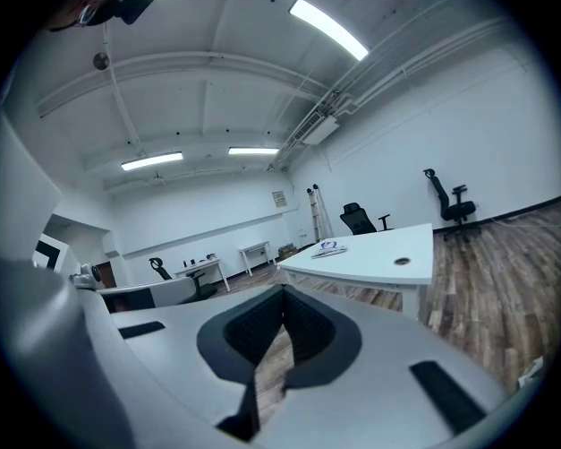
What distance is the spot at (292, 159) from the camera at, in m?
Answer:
4.19
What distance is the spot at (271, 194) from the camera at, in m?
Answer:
4.33
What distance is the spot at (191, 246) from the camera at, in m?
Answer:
3.14
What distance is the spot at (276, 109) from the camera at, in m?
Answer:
2.32
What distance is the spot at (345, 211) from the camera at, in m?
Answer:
2.25
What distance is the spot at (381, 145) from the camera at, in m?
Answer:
2.03
